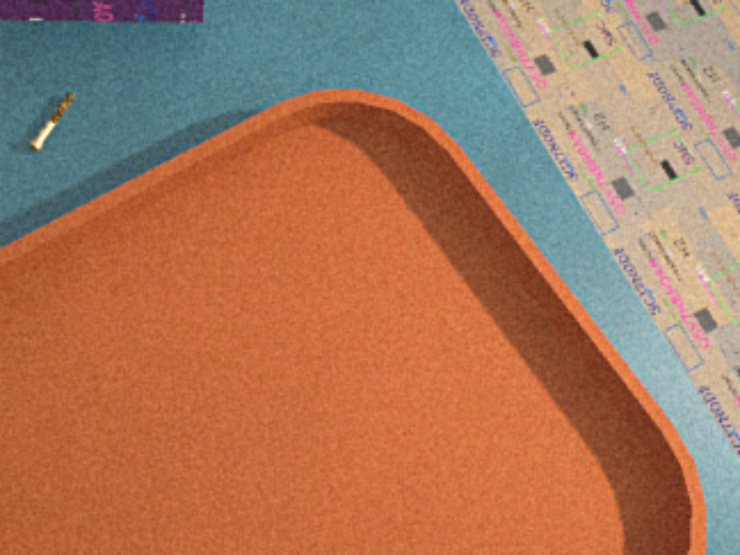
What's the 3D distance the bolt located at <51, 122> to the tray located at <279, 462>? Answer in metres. It's about 0.148 m.
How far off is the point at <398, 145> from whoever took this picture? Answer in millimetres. The point at <398, 145> sits about 327 mm away.
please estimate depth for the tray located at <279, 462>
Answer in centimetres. Maybe 27.2 cm.
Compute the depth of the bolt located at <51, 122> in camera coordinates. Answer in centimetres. It's about 29.6 cm away.
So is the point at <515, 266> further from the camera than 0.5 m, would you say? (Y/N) N
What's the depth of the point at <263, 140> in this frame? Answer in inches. It's about 12.2 in away.
